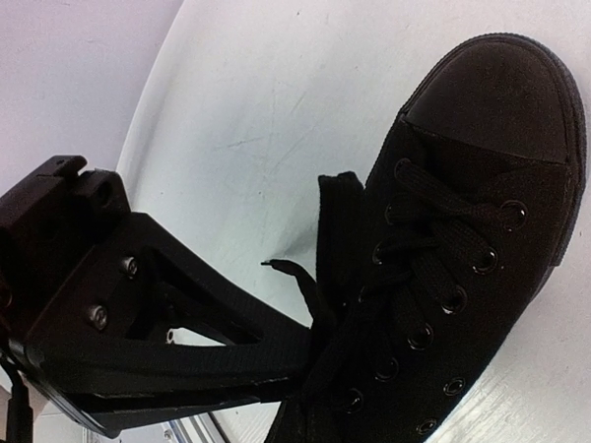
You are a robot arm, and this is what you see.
For the fingers to point straight at the shoe, how much horizontal and vertical travel is needed?
(a) 4.0 centimetres to the right / 3.5 centimetres up
(b) 4.0 centimetres to the right / 3.5 centimetres down
(c) 4.0 centimetres to the left / 3.5 centimetres down
(d) 4.0 centimetres to the left / 3.5 centimetres up
Answer: (a) 4.0 centimetres to the right / 3.5 centimetres up
What's the approach-axis offset to the shoe from the fingertips?
(a) 6.3 centimetres
(b) 1.6 centimetres
(c) 0.8 centimetres
(d) 3.2 centimetres
Answer: (d) 3.2 centimetres
